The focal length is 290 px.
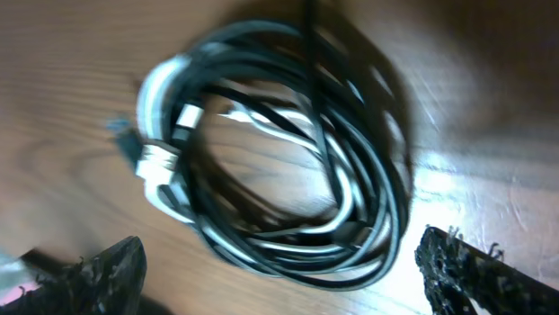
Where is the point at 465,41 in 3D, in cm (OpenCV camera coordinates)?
(6.1, -3.8, 9.5)

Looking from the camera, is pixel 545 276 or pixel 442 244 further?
pixel 545 276

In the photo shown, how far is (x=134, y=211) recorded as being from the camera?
0.793ft

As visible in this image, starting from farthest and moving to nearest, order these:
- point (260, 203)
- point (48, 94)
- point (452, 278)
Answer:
1. point (48, 94)
2. point (260, 203)
3. point (452, 278)

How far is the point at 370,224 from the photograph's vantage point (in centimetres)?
13.4

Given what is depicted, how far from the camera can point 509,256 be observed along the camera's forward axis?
12.1cm

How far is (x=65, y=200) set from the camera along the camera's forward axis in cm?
29.6

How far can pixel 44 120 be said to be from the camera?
9.42 inches

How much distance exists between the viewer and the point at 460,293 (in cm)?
7.3

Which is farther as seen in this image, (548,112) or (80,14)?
(80,14)

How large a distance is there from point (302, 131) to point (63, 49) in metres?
0.172

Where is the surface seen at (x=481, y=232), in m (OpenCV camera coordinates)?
(0.084, 0.031, 0.121)

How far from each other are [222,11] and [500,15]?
0.102 m

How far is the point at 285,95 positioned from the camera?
0.434 ft

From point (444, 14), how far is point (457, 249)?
73 mm

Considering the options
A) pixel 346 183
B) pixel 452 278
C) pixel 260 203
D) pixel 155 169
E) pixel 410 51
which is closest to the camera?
pixel 452 278

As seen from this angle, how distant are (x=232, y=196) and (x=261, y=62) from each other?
87 mm

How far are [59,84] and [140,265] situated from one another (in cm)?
17.9

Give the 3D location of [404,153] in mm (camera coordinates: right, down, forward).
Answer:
(52, -2, 121)

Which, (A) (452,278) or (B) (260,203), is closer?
(A) (452,278)

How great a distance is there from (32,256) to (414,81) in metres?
0.569

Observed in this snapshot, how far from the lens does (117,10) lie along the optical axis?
15.2 cm

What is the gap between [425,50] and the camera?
3.98 inches
